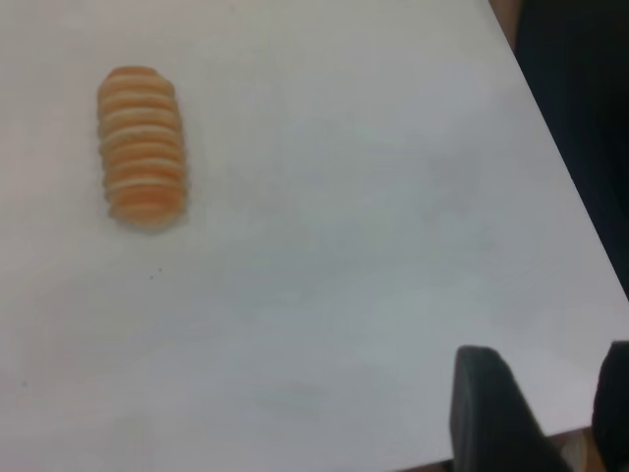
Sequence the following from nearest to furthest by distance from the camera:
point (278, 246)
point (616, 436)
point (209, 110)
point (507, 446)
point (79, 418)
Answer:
point (507, 446) → point (616, 436) → point (79, 418) → point (278, 246) → point (209, 110)

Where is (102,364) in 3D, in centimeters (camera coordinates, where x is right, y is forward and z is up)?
(-14.4, 42.1, -8.6)

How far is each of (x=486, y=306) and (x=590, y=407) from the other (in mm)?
95

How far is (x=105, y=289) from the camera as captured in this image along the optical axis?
446 mm

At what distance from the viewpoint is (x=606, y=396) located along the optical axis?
12.4 centimetres

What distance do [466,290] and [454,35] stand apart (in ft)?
0.831

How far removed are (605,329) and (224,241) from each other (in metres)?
0.289

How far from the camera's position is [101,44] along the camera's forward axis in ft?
1.805

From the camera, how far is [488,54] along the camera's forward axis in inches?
21.62

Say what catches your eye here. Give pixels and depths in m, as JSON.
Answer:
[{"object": "bread", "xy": [143, 146], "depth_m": 0.454}]

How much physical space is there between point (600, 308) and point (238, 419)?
27.5cm

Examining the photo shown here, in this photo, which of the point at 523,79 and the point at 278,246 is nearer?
the point at 278,246

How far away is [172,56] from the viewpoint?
0.545 m

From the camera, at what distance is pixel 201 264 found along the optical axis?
45.6 cm

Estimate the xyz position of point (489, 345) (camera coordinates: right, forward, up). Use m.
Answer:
(0.130, 0.431, -0.075)

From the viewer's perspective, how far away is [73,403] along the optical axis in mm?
410

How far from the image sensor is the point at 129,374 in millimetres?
418

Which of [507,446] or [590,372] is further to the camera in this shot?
[590,372]
